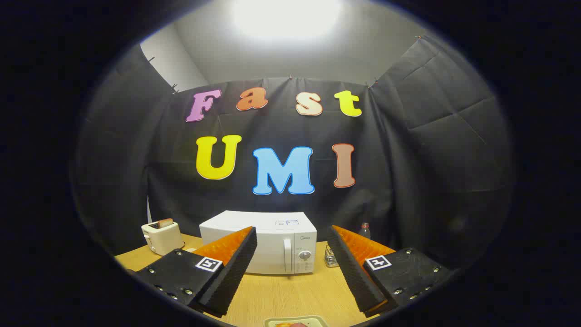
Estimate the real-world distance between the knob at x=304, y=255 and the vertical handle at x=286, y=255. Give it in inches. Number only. 2.3
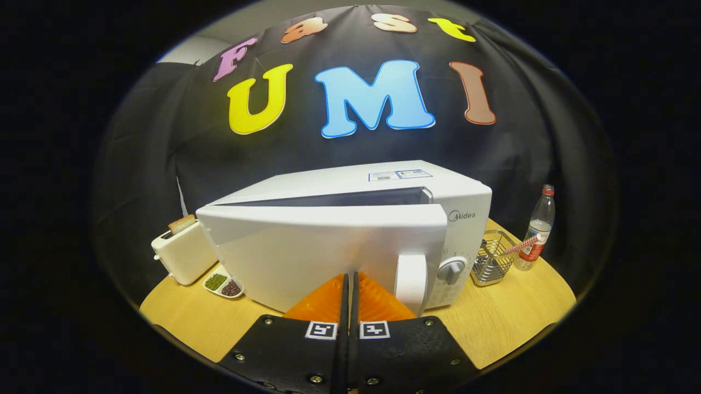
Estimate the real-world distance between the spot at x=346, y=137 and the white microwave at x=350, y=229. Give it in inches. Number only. 17.8
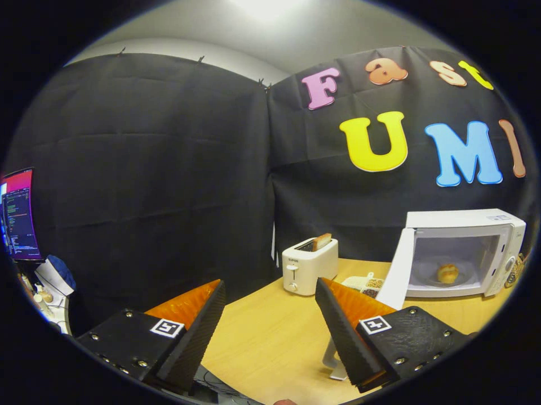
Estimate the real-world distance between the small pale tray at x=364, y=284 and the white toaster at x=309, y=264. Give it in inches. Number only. 9.1
